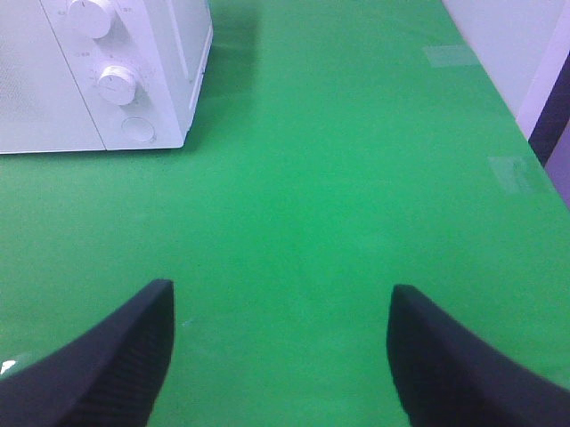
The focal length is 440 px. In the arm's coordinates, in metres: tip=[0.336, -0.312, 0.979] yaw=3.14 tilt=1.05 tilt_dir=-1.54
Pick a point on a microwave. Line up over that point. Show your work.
Microwave: pixel (99, 72)
Spot straight below the gripper: below the image
Gap right in the image ~ -0.191 m
Gap up in the image ~ 0.333 m
Image right, in the arm's axes = (cos(yaw), sin(yaw)) = (cos(3.14), sin(3.14)) = (-1.000, 0.002)
Image up, in the arm's axes = (-sin(yaw), cos(yaw)) = (-0.002, -1.000)
Move = gap right * image right + gap up * image up = -0.191 * (-1.000, 0.002) + 0.333 * (-0.002, -1.000) = (0.190, -0.333) m
Target = tip + move = (0.336, -0.312) + (0.190, -0.333) = (0.526, -0.645) m
Distance to move = sqrt(0.190**2 + (-0.333)**2) = 0.383 m
Lined up to begin with (within 0.02 m)? 0.383 >= 0.02, so no
